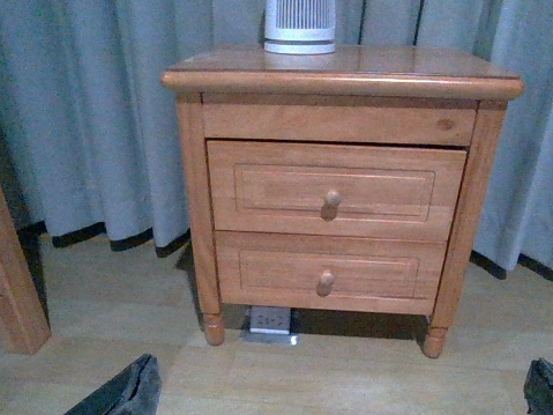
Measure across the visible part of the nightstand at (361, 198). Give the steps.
Physical span ≈ 42.4 cm
Endpoints: (187, 188), (482, 205)
Span in the image = √((482 - 187)² + (205 - 188)²) = 295 px
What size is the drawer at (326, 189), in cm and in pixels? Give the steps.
Physical span ≈ 35.8 cm
Endpoints: (211, 184), (456, 196)
Span in the image = √((456 - 211)² + (196 - 184)²) = 245 px
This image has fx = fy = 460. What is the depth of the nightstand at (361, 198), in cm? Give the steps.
Depth = focal length · physical span / span in the image = 460 · 42.4 / 295 = 66.1 cm
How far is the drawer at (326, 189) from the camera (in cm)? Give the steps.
Depth = focal length · physical span / span in the image = 460 · 35.8 / 245 = 67.2 cm
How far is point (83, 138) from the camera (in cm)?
102.0
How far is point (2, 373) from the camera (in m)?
0.794
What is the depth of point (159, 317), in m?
0.943
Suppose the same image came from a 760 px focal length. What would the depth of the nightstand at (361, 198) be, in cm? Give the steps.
Depth = focal length · physical span / span in the image = 760 · 42.4 / 295 = 109.2 cm
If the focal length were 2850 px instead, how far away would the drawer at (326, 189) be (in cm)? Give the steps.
Depth = focal length · physical span / span in the image = 2850 · 35.8 / 245 = 416.4 cm
